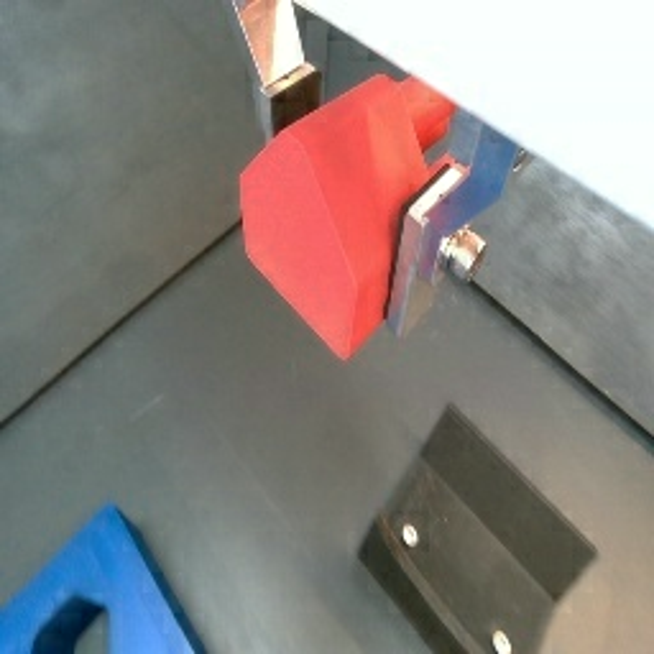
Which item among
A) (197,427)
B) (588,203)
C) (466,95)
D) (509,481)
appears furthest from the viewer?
(588,203)

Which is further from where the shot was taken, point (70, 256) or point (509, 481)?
point (70, 256)

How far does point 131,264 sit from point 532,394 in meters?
0.37

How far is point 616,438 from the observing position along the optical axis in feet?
1.12

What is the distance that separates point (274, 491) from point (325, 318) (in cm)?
20.3

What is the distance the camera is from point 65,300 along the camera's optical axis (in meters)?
0.33

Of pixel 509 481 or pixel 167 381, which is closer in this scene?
pixel 509 481

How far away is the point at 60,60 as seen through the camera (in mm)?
316

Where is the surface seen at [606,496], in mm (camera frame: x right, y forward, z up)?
(232, 319, -101)

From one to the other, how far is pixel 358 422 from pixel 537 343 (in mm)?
186

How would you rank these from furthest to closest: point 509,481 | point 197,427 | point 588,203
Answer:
point 588,203 → point 197,427 → point 509,481

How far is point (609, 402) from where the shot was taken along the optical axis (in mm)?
355

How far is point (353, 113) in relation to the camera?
125mm

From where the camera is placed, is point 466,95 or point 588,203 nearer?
point 466,95

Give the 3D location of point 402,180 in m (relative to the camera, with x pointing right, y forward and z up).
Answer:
(0.028, 0.133, 0.037)

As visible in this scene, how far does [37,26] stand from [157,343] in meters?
0.20

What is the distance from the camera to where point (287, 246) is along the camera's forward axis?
13.3 cm

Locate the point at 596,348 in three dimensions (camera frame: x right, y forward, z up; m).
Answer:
(0.245, 0.350, -0.013)

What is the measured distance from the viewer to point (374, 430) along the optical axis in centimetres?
33.3

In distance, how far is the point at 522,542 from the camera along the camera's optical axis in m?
0.28

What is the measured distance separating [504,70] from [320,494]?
27.6 centimetres

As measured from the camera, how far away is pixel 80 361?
34.5 centimetres

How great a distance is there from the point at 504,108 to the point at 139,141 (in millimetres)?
358
